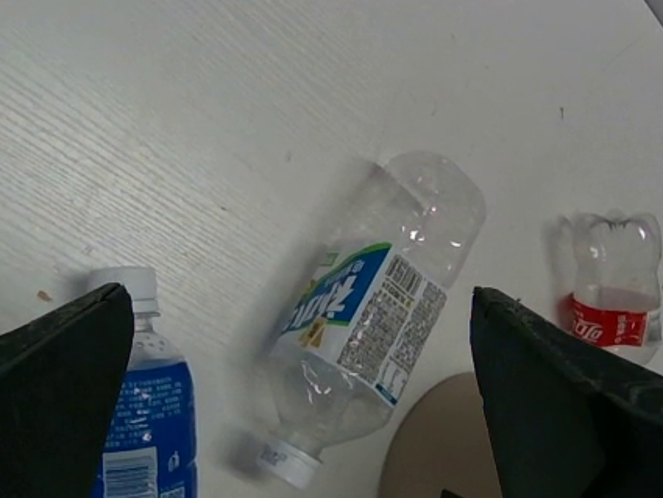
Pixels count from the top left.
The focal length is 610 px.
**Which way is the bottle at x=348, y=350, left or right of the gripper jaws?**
Right

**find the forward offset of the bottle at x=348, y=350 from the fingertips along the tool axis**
66 mm

